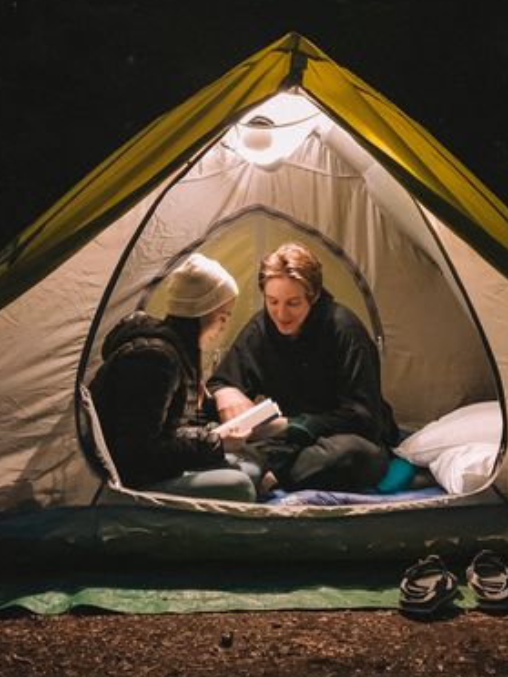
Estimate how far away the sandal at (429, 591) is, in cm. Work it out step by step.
Edges: (429, 556), (429, 619)
Actual size: about 18.6 cm
Size in the image = 619 - 556 = 63 px
Focal length: about 920 px
Distance = focal length * actual size / size in the image = 920 * 18.6 / 63 = 271.6 cm
